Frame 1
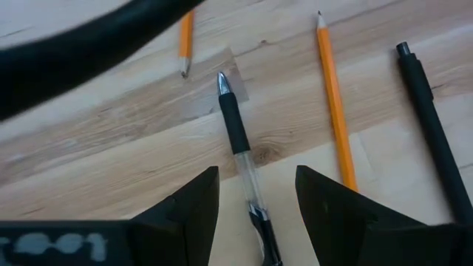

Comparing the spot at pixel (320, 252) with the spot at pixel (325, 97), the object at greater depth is the spot at pixel (325, 97).
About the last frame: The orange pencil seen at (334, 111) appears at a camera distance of 0.155 m.
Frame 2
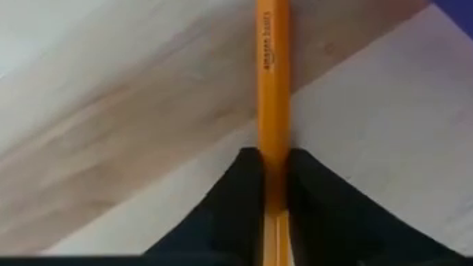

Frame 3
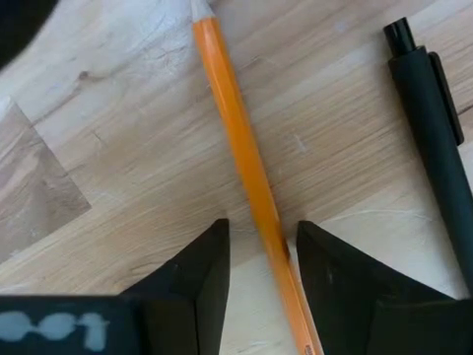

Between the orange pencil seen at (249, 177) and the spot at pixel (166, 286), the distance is 0.038 m.
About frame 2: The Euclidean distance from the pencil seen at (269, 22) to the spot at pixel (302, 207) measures 0.036 m.
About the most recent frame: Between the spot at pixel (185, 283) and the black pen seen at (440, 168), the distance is 0.073 m.
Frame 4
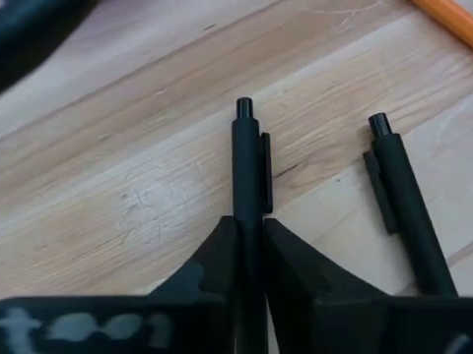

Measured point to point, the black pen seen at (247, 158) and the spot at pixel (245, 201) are 0.013 m apart.
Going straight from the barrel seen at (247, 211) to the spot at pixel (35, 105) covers 0.078 m.
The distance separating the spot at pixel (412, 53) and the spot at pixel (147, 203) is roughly 0.097 m.
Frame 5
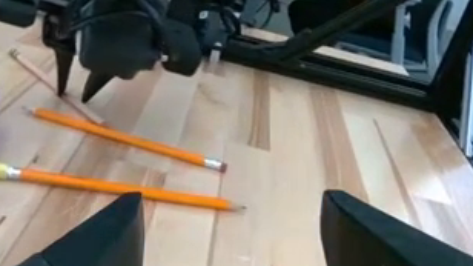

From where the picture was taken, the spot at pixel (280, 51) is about 0.687 m away.
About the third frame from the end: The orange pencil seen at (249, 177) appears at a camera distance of 0.089 m.
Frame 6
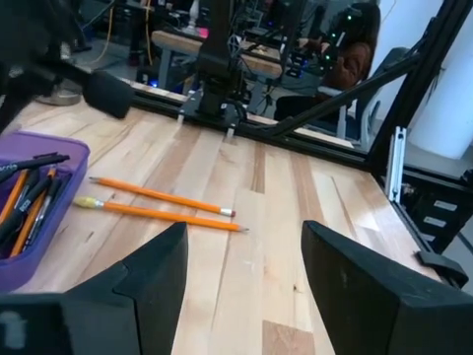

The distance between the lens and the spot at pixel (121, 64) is 3.731 m.
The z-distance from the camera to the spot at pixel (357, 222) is 0.496 m.
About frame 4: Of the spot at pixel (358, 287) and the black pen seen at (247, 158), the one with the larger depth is the black pen seen at (247, 158).
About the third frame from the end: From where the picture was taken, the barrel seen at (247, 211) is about 0.092 m away.
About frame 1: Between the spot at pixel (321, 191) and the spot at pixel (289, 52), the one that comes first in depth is the spot at pixel (321, 191).
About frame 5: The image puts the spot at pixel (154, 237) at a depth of 0.344 m.
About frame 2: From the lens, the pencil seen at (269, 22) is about 0.086 m away.
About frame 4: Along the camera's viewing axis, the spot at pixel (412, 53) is 0.105 m out.
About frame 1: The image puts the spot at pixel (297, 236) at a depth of 0.148 m.
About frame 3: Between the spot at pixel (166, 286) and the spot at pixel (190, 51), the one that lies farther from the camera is the spot at pixel (190, 51).
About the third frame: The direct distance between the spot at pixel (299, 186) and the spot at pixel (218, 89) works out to 0.035 m.
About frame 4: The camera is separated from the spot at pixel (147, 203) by 0.096 m.
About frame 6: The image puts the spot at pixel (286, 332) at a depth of 0.283 m.
